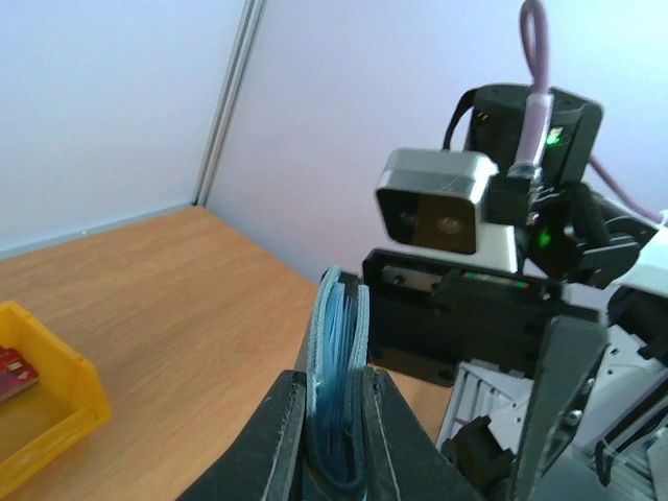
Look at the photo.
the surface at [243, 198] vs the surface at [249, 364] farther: the surface at [243, 198]
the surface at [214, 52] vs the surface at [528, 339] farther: the surface at [214, 52]
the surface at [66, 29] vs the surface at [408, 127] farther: the surface at [408, 127]
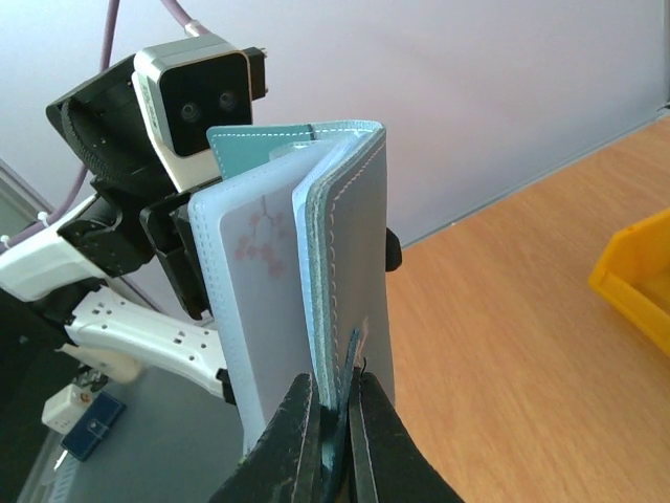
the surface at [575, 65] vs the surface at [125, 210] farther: the surface at [575, 65]
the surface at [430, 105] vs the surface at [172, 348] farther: the surface at [430, 105]
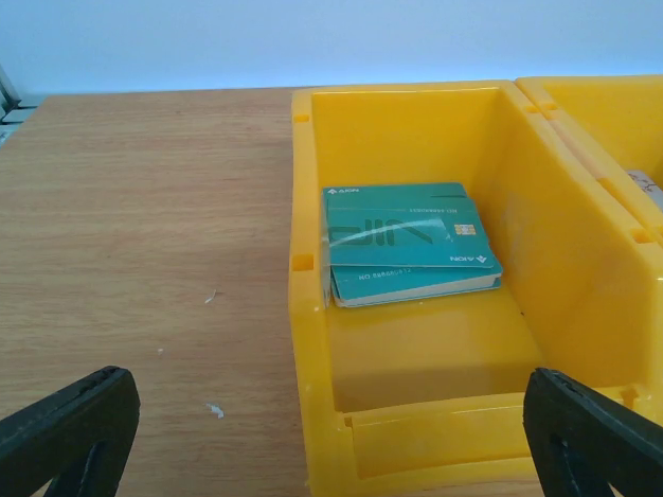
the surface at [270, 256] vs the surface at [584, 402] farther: the surface at [270, 256]
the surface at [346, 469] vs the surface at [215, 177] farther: the surface at [215, 177]
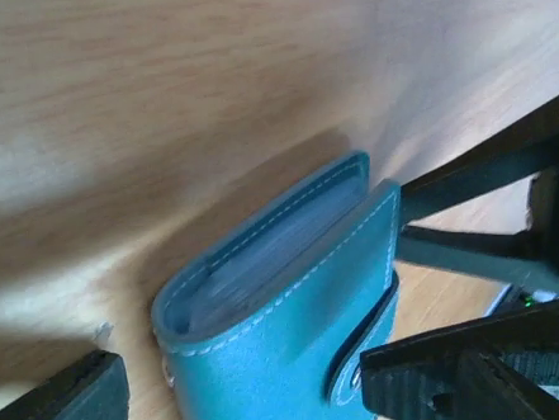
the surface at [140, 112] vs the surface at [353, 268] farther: the surface at [353, 268]
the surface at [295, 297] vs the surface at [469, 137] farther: the surface at [469, 137]
